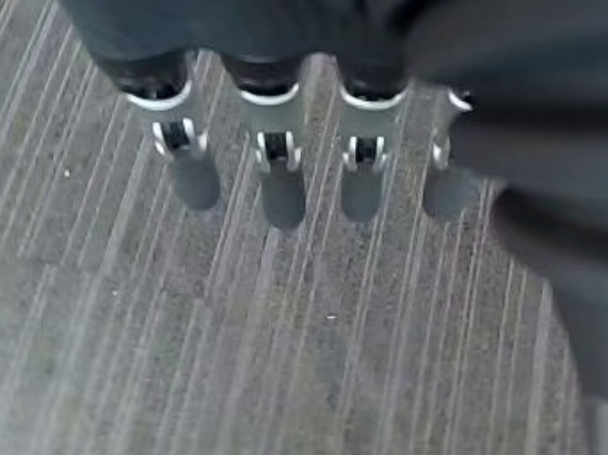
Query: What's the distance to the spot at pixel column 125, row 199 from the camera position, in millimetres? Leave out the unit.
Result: 635
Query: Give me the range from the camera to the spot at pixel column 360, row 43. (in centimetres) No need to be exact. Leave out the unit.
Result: 8
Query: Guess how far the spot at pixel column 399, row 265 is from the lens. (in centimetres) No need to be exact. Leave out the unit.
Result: 60
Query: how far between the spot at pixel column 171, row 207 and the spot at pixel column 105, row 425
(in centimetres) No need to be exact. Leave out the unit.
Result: 24
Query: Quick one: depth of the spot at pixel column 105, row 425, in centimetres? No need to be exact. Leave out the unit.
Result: 54
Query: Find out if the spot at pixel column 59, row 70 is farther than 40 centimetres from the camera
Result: yes
